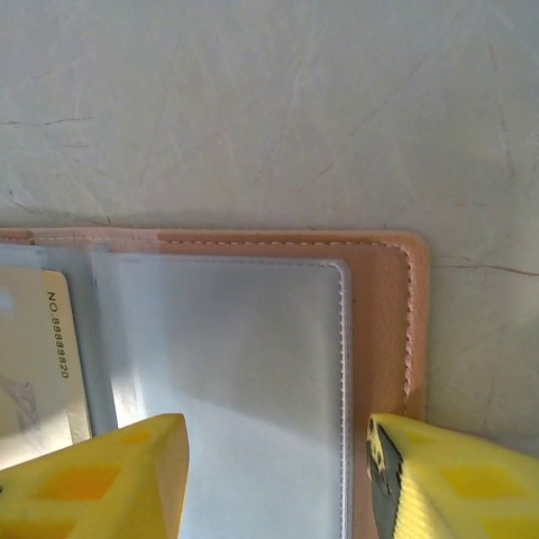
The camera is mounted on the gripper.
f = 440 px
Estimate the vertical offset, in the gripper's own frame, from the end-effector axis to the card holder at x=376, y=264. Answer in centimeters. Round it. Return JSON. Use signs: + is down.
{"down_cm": -4}
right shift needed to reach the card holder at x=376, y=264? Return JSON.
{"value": true}
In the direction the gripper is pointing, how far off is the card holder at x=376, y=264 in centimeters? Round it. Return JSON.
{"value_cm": 1}
